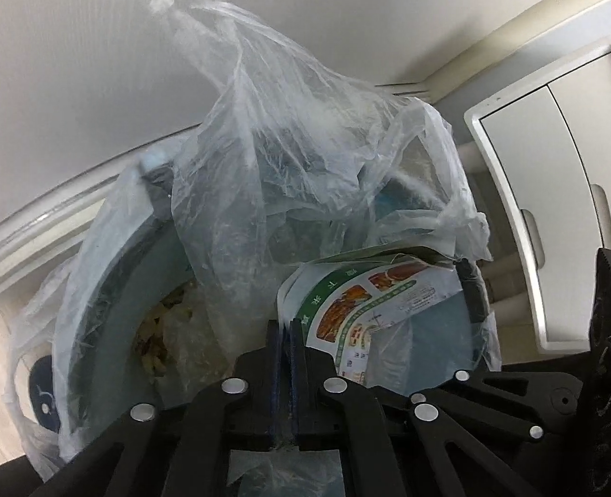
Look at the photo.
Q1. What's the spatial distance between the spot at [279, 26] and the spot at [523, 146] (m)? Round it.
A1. Around 0.32 metres.

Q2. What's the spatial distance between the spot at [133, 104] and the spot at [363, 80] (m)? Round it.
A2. Around 0.36 metres.

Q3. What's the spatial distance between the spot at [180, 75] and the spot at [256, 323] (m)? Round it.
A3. Around 0.22 metres.

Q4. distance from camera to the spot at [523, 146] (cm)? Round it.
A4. It's about 28 centimetres away.

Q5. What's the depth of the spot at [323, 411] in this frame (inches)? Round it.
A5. 3 inches, roughly.

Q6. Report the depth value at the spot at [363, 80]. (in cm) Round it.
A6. Approximately 42 centimetres.

